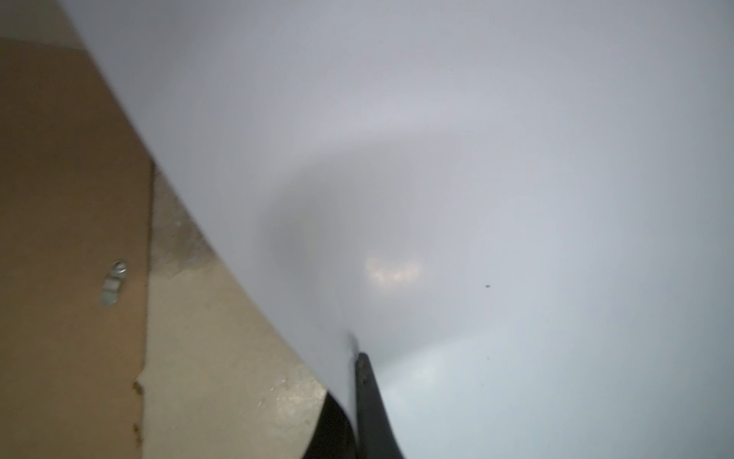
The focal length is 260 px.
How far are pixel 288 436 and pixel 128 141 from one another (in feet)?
0.630

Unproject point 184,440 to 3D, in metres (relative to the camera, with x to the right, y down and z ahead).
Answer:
(-0.102, 0.124, 0.155)

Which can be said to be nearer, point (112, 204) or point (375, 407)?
point (375, 407)

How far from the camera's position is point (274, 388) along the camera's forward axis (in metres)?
0.162

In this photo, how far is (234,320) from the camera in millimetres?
157

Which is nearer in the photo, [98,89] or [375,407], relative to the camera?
[375,407]

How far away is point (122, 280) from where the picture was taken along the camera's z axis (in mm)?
146

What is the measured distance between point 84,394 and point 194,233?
0.342 ft

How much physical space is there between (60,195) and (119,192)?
0.094 feet

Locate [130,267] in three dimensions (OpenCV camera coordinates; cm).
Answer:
(-12.7, 2.5, 14.7)

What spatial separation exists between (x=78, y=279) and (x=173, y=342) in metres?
0.060

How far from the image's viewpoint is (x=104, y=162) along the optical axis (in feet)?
0.470

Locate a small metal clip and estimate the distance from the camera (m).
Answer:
(113, 282), 0.145 m

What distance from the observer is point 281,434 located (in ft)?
0.535

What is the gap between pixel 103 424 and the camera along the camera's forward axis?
5.80 inches

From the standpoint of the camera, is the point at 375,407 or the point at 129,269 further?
the point at 129,269

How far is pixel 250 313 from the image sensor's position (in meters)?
0.158

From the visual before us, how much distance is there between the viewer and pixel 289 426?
0.537 ft
